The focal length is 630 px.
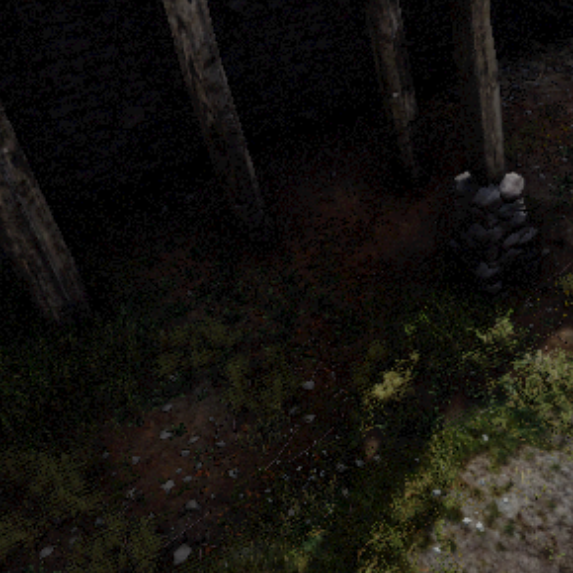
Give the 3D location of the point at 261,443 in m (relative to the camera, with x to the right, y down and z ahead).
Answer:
(-0.17, 1.34, 6.05)

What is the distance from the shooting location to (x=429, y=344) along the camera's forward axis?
6.32m

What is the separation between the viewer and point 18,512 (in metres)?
6.21

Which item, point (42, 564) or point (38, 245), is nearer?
point (42, 564)

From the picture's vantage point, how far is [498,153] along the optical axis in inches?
242

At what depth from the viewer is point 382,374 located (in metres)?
6.28

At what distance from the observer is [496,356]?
6190mm

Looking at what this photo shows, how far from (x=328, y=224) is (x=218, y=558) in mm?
4416

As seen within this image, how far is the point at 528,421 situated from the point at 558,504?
32.3 inches

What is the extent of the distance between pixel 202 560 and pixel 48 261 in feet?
12.0

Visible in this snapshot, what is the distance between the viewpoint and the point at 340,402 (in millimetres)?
6248

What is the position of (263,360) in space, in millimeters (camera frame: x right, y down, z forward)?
(-191, 720, 6950)

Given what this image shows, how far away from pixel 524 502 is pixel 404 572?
3.37 ft

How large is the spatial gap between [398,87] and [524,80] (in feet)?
12.1

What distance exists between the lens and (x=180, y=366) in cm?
709

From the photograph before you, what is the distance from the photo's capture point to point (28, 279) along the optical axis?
7.47 m

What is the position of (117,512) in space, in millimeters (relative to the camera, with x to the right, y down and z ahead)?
(-1362, 1829, 5976)

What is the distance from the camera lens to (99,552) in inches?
217

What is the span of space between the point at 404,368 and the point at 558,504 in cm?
192
